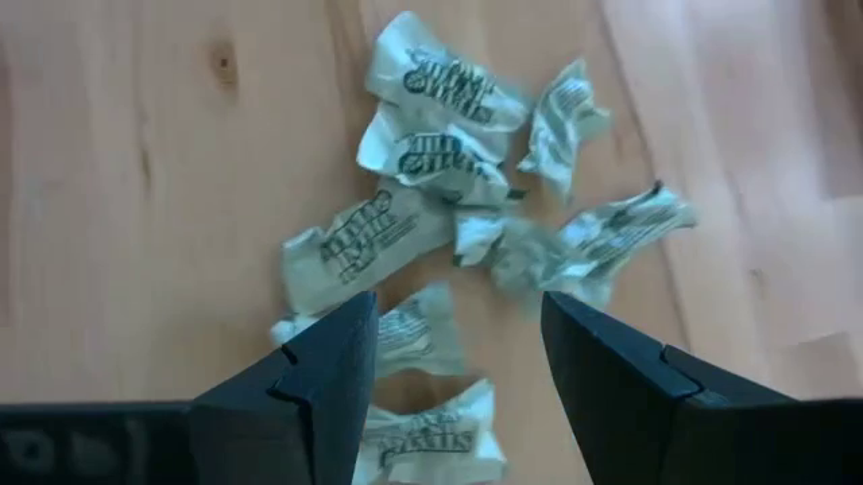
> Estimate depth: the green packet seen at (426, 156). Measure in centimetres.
14.2
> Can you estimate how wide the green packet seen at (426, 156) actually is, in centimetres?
2.3
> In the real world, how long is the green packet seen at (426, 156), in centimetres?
5.6
